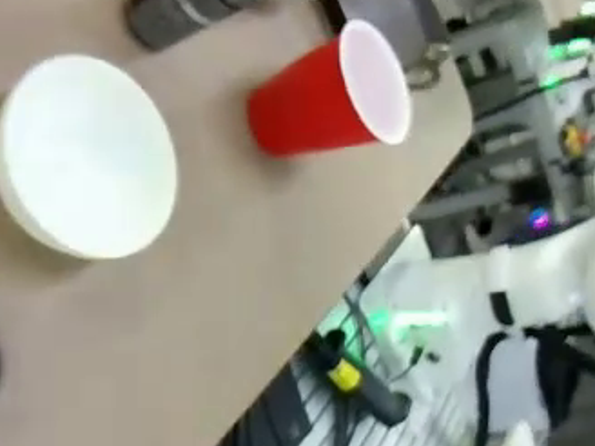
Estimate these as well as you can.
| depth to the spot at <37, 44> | 37 cm |
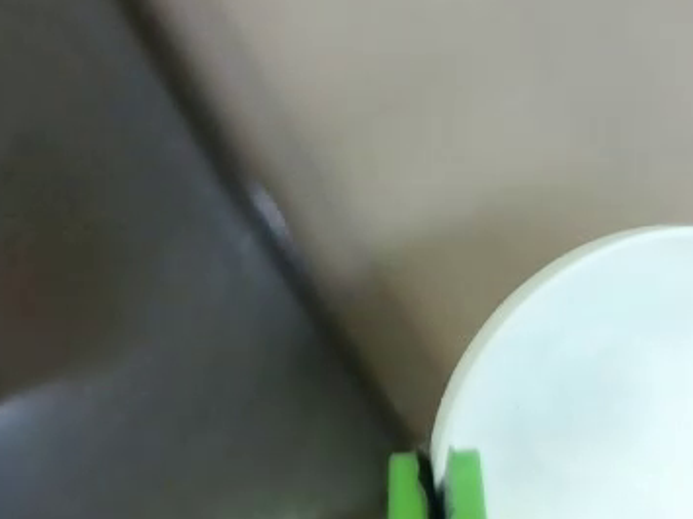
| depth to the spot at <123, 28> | 25 cm |
